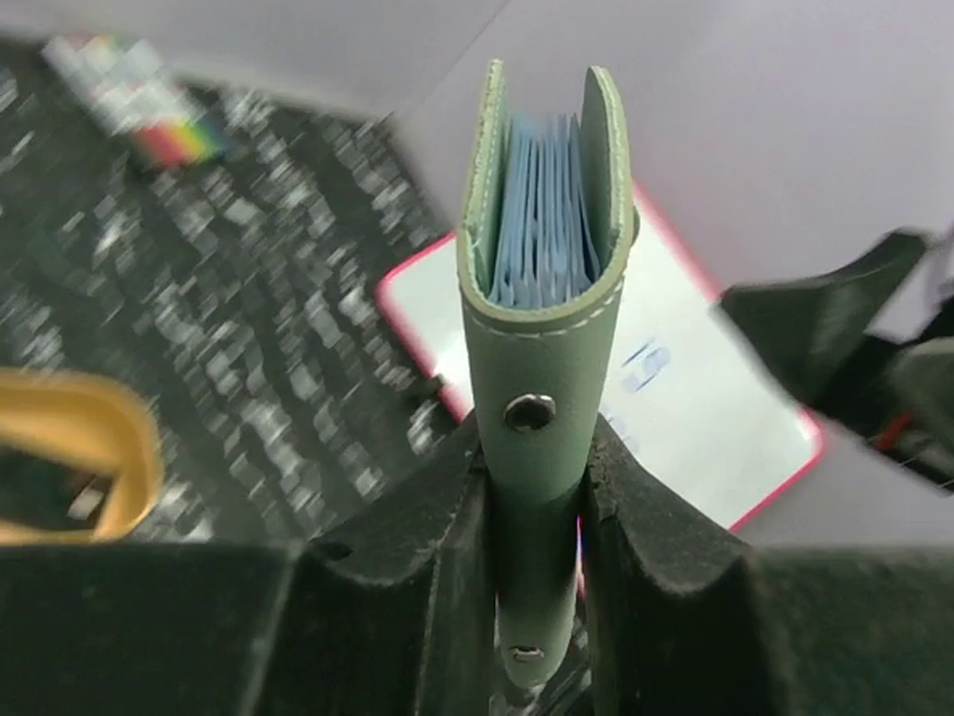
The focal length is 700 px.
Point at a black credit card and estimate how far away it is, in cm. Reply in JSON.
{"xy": [2, 481], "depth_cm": 38.7}
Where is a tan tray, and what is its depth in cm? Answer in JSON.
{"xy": [68, 414], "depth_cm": 42.7}
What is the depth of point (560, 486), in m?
0.10
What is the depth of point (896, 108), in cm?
69.8
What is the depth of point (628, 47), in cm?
83.5
